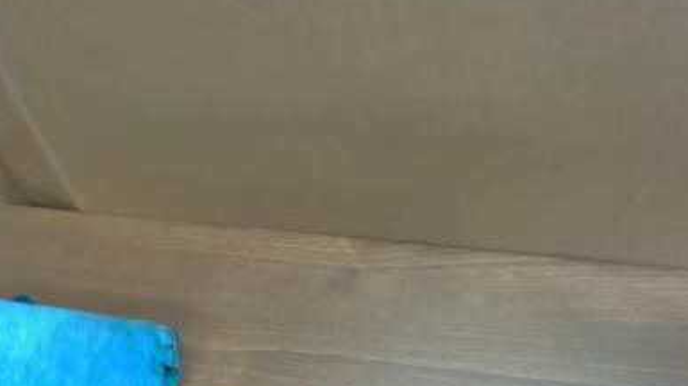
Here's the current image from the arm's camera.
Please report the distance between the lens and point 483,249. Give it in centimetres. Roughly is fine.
74cm
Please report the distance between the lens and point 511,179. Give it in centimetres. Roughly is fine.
64cm
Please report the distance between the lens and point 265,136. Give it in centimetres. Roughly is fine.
63cm
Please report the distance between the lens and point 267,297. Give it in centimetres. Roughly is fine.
69cm
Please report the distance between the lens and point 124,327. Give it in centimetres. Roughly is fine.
55cm
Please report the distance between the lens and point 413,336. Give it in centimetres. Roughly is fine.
66cm
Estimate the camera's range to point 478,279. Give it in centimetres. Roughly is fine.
71cm
